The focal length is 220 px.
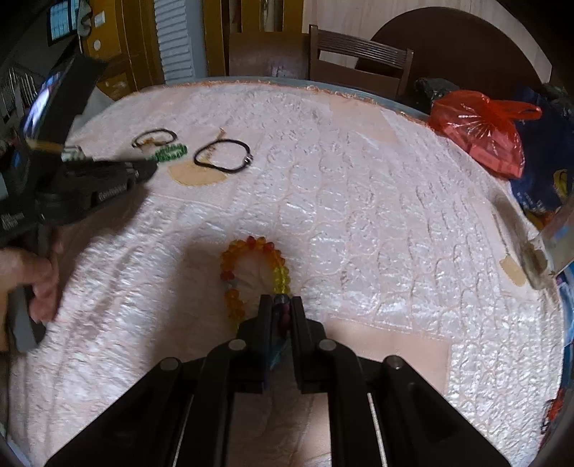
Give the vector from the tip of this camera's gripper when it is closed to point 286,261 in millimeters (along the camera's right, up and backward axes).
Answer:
(5, 26, -17)

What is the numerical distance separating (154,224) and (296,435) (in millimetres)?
180

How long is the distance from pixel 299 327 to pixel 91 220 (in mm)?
222

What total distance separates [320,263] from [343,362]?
0.09m

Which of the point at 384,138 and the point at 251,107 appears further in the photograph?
the point at 251,107

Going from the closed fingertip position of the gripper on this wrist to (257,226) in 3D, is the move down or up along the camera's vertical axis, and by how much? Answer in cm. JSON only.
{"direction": "up", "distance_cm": 5.1}

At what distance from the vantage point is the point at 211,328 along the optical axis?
119 mm

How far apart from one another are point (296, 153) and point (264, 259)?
129 mm

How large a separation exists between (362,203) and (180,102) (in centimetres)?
37.5

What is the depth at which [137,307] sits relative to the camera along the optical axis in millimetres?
122

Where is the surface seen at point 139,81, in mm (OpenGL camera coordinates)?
(-702, 840, -719)

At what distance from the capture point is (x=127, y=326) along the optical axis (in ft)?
0.38

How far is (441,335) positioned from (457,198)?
0.579ft

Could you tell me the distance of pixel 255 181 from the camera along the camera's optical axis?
18.9 cm

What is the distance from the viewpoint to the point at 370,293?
13.3 cm

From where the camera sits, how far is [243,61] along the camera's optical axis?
2.202 feet

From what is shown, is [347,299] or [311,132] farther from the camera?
[311,132]

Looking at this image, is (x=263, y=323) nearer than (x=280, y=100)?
Yes

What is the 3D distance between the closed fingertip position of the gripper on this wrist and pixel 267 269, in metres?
0.03

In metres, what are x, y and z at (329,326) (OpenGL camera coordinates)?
(0.031, -0.048, -0.121)

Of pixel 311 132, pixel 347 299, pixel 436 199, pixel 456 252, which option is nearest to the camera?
pixel 347 299

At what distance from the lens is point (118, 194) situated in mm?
115

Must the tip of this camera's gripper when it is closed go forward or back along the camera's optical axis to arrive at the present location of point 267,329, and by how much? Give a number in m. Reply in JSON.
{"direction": "back", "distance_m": 0.044}

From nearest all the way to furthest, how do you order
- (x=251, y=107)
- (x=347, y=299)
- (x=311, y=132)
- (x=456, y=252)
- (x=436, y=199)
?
(x=347, y=299)
(x=456, y=252)
(x=436, y=199)
(x=311, y=132)
(x=251, y=107)

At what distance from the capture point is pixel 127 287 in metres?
0.13

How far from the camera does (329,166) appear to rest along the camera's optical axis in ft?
0.67

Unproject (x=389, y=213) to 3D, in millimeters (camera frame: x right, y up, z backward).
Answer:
(98, 28, -173)
